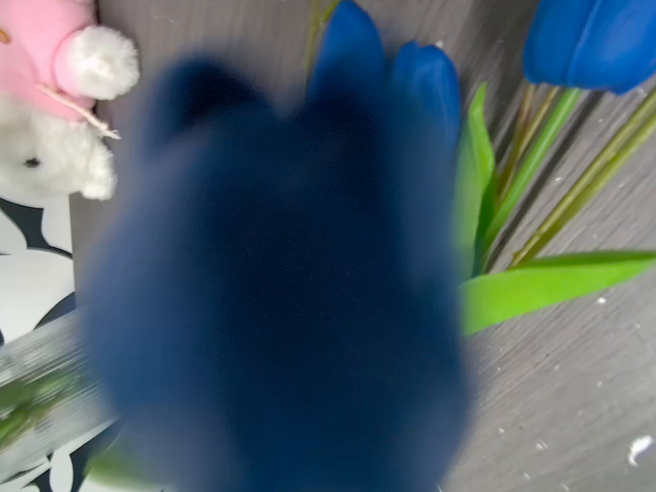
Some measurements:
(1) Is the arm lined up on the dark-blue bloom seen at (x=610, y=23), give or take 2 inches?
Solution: No.
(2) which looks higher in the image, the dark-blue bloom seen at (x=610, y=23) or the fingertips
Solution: The dark-blue bloom seen at (x=610, y=23).
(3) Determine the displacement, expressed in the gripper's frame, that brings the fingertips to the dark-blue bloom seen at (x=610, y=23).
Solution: 2.9 inches to the right, 3.9 inches up, 1.3 inches forward.
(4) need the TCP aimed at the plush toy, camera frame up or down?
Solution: Up.
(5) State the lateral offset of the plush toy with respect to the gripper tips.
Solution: 8.0 inches to the left.
